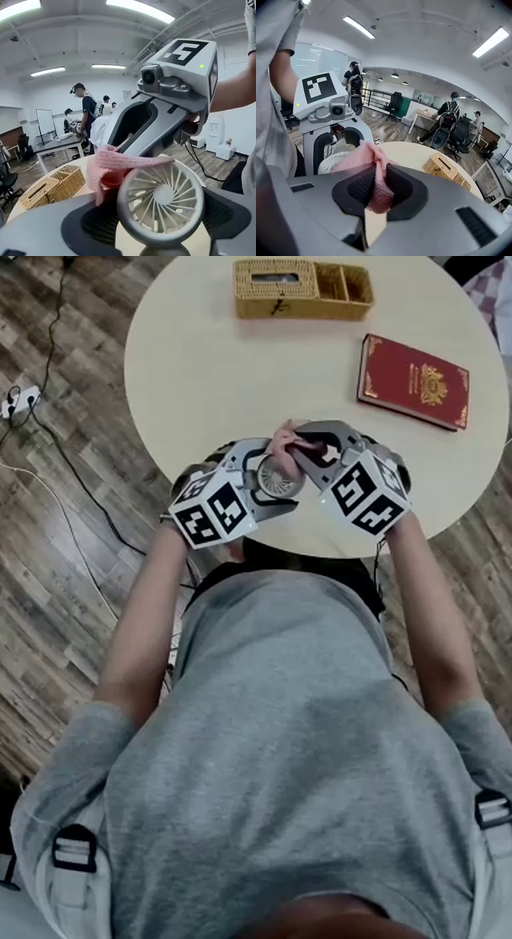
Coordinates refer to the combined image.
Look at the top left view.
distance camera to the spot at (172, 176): 8.2 centimeters
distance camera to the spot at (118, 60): 394.3 centimeters
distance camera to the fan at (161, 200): 7.4 centimeters
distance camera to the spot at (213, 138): 170.0 centimeters
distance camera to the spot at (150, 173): 8.8 centimeters
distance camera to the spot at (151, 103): 11.5 centimeters
